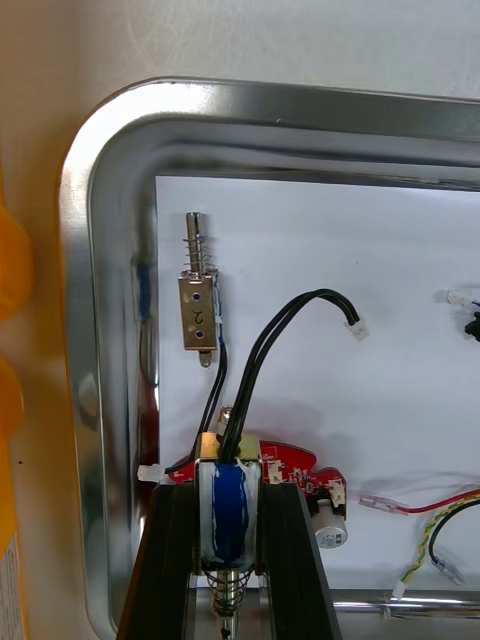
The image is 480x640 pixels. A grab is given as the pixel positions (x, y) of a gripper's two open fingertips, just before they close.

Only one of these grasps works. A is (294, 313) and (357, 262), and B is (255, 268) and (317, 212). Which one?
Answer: A

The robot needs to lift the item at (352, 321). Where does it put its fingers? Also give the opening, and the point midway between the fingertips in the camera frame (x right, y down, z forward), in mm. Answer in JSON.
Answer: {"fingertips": [[304, 322], [362, 269]], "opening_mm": 31, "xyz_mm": [41, -6, 159]}

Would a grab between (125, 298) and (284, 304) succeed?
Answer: No

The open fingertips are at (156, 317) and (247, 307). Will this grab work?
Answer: Yes

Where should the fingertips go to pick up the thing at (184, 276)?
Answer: [[156, 314], [246, 305]]

